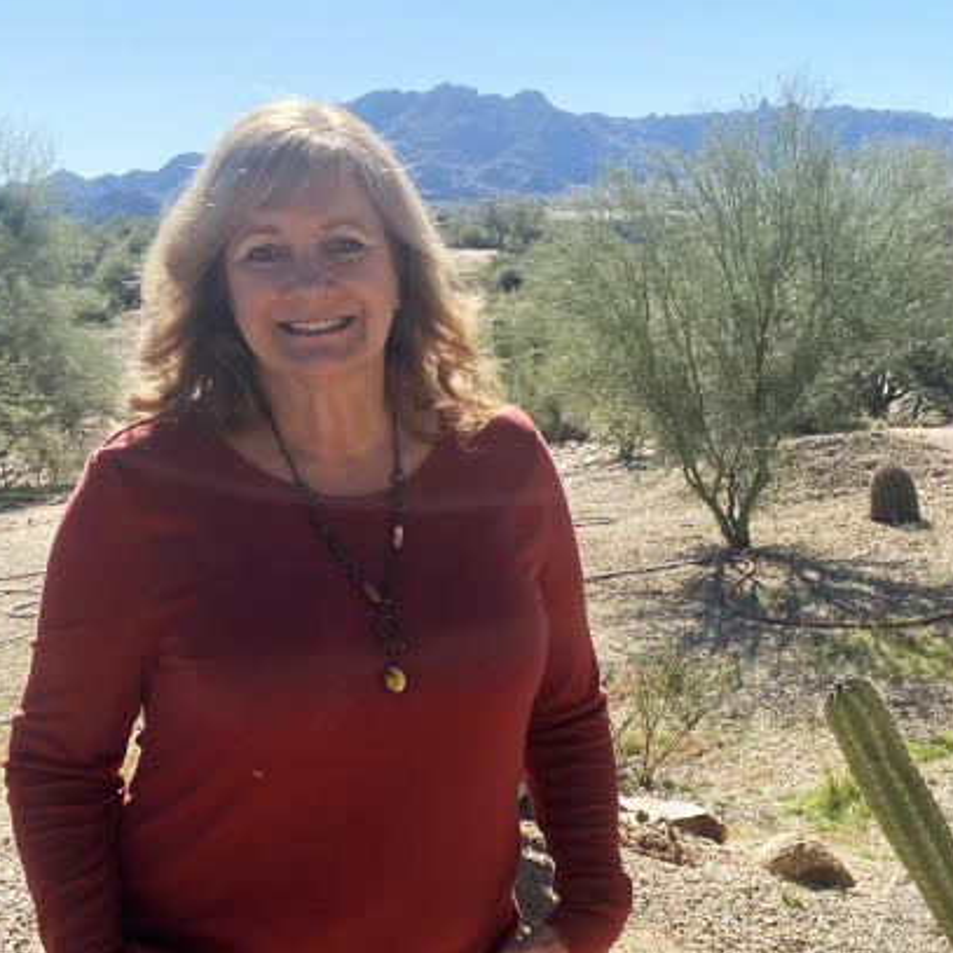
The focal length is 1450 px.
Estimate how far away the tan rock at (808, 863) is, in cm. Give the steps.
Edges: (764, 853), (856, 883)
True size ≈ 35.8 cm
Size in pixels = √((856 − 764)² + (883 − 853)²) = 97 px
Distance from the camera = focal length × true size / size in pixels = 1450 × 35.8 / 97 = 535.2 cm
